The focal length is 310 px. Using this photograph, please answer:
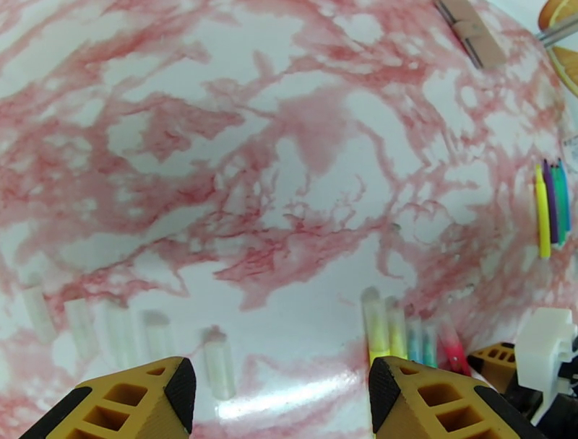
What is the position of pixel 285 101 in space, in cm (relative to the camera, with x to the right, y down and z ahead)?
(0.2, -8.3, 19.7)

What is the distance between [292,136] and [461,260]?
17.6 centimetres

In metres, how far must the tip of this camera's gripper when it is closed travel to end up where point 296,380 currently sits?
0.111

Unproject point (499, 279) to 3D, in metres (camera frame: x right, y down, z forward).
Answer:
(0.221, 0.056, 0.248)

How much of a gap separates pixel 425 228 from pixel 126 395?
0.733 ft

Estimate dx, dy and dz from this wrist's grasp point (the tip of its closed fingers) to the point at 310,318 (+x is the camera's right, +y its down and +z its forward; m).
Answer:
(0.015, 0.013, 0.101)

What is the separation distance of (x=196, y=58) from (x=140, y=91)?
4.5cm

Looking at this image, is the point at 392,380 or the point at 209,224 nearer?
the point at 392,380

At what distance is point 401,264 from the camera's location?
212 millimetres

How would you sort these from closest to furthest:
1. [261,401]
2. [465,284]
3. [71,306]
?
[71,306], [261,401], [465,284]

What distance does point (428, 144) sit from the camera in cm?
22.9

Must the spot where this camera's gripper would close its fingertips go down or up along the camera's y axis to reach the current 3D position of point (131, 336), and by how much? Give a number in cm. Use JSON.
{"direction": "down", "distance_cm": 2.0}

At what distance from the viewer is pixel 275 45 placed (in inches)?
7.80

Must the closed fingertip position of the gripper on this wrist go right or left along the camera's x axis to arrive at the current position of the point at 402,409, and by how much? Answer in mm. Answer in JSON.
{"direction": "right", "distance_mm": 28}

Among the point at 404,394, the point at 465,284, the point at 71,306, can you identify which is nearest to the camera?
the point at 404,394

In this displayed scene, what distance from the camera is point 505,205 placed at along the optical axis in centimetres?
25.7

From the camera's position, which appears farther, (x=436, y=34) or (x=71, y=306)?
(x=436, y=34)

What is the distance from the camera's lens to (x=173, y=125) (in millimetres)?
176

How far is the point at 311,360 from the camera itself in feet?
0.620

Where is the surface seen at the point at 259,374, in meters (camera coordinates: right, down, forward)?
(-0.015, 0.096, 0.179)

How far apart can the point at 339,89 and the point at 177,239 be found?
15.5cm

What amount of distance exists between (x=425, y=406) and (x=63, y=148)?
22.3cm

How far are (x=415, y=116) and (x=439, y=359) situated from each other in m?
0.204

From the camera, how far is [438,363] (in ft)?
0.690

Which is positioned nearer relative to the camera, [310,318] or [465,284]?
[310,318]

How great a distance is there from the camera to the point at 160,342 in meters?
0.165

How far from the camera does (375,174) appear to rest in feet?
0.693
